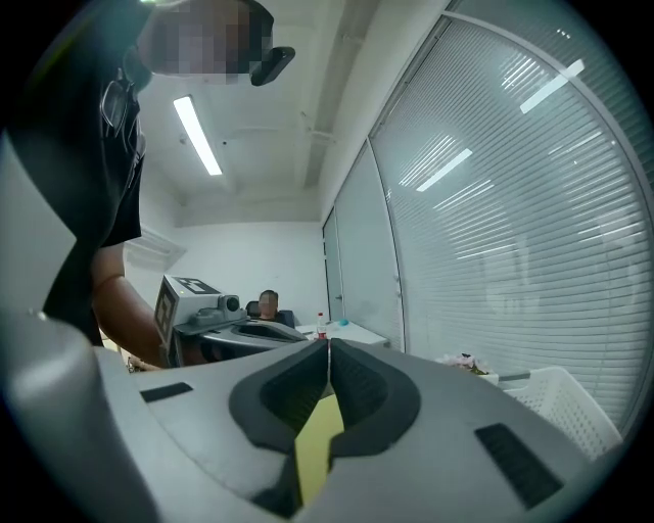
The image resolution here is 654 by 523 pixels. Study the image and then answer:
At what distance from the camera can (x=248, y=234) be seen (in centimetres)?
268.8

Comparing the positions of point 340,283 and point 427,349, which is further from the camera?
point 340,283

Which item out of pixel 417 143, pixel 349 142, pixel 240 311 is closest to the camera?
pixel 240 311

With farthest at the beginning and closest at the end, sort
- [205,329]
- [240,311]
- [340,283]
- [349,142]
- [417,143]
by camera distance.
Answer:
[340,283] > [349,142] > [417,143] > [240,311] > [205,329]

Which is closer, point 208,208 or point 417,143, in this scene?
point 417,143

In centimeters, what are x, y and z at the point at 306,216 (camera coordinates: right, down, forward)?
(-42.9, -88.0, 295.2)

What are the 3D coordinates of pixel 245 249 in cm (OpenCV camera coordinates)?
(-150.0, -20.3, 262.9)

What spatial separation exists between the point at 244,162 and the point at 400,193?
2.751 meters

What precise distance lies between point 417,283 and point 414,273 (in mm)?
57

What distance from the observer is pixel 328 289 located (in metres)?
2.679

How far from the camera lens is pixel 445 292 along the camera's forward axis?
0.577 m

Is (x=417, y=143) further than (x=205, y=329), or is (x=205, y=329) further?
(x=417, y=143)

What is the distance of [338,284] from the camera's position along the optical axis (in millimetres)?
2038

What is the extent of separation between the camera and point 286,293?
2.618m

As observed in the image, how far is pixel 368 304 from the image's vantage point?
49.17 inches

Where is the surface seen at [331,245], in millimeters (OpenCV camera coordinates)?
(56, -231, 2340)

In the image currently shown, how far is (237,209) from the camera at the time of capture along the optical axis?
8.955 feet

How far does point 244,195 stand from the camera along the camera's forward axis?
9.200ft

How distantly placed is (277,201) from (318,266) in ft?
5.027

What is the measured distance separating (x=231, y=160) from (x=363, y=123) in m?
2.318

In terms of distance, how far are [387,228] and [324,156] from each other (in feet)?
7.526

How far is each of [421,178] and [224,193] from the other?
3500 millimetres

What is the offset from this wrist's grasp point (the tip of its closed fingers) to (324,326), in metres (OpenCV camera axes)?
(-0.017, 0.406, 0.927)

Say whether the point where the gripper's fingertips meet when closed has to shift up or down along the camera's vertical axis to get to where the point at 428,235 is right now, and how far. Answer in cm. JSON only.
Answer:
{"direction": "up", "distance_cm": 17.5}

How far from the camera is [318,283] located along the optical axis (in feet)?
9.020

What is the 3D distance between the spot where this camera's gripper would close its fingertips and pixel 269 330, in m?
0.096

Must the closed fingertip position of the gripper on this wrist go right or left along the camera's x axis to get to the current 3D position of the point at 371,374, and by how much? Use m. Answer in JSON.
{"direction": "right", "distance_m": 0.029}
